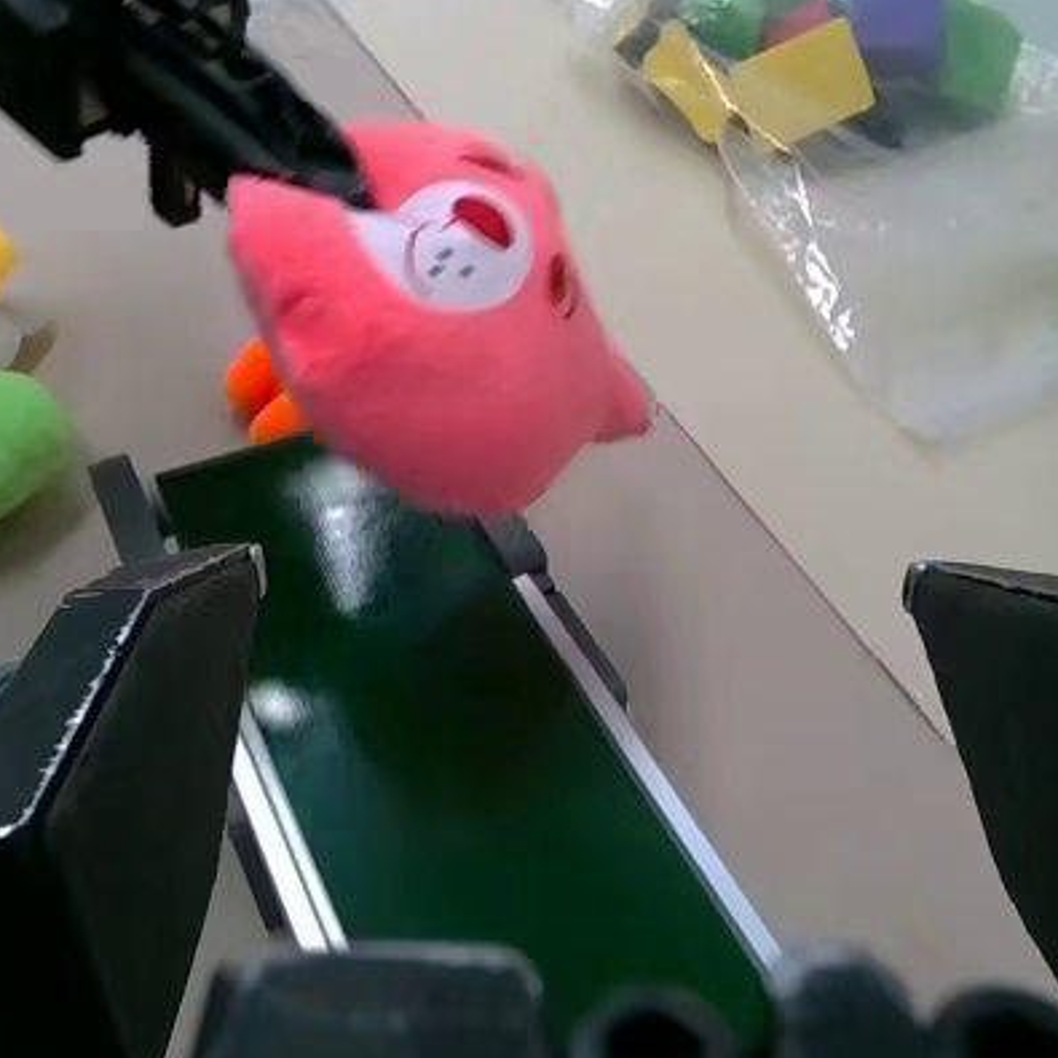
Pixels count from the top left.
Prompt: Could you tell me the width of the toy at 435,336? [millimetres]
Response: 71

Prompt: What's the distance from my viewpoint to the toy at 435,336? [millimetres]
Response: 225

